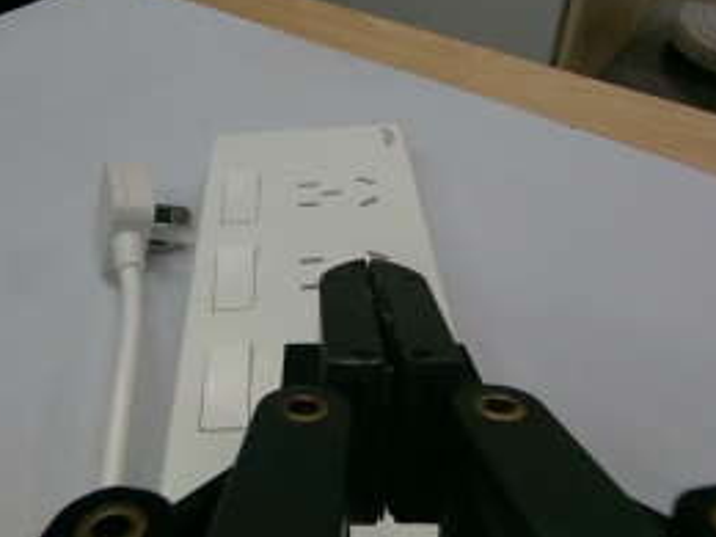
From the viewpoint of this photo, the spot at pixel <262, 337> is 18 centimeters away.
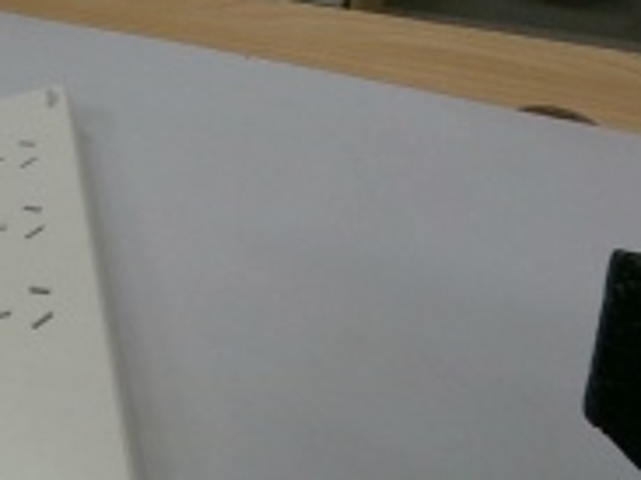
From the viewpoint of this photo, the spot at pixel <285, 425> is 24 centimeters away.
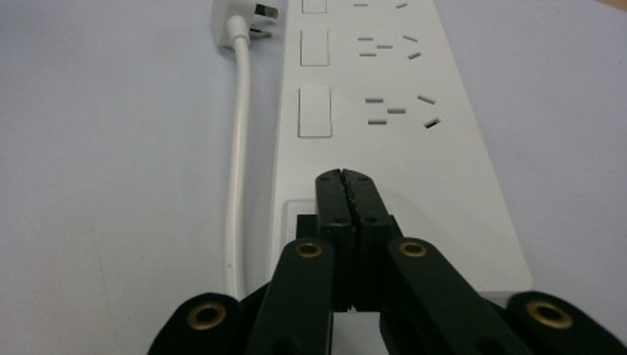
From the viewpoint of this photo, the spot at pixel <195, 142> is 16 centimeters away.
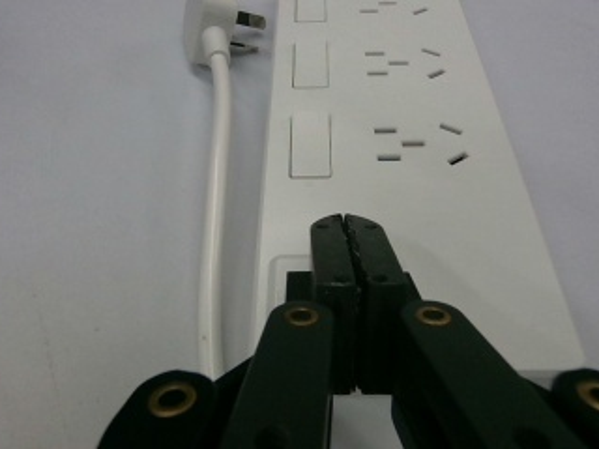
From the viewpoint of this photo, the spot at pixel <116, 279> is 14 centimeters away.
